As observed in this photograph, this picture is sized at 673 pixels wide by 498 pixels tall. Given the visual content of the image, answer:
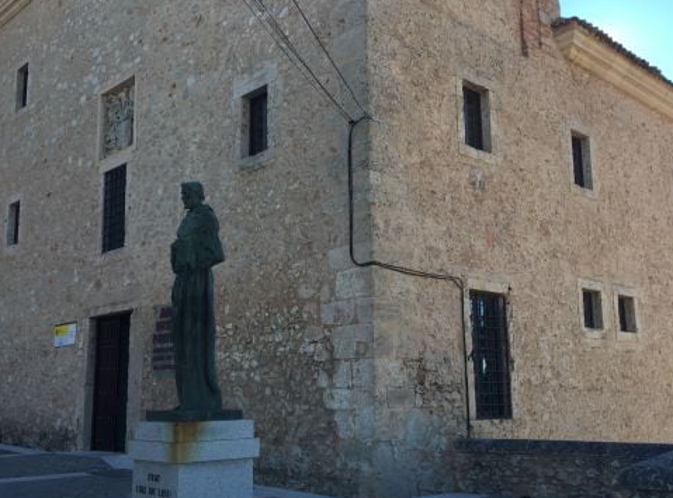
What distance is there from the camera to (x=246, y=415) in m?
9.30

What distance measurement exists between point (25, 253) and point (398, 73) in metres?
9.74

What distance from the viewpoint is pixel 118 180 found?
12.7m

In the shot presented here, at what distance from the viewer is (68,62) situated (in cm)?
1452

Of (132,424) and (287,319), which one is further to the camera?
(132,424)

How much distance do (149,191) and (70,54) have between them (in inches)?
190

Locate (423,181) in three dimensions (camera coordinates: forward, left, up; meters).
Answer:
(8.88, -1.11, 0.86)

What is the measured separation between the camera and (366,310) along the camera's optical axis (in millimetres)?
7873

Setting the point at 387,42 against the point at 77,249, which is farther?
the point at 77,249

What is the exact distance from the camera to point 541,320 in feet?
34.0

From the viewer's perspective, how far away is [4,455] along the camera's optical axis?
1212 cm

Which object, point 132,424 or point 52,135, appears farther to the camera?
point 52,135

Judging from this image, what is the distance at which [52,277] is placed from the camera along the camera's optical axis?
45.2 feet

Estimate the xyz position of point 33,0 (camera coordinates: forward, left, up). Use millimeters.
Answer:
(16159, 7062, 5784)

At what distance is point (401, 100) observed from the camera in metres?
8.82

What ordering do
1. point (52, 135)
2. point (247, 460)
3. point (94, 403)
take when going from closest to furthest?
point (247, 460) < point (94, 403) < point (52, 135)

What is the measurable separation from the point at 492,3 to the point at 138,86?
20.5 ft

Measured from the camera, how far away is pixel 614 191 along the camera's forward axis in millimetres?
12938

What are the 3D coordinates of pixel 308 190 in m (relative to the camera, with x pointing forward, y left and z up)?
(8.92, 0.36, 0.76)

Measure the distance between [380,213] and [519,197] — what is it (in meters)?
3.26

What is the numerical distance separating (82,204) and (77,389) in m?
3.53

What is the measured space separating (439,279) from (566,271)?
3.38 meters

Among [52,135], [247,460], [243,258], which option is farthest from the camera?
[52,135]
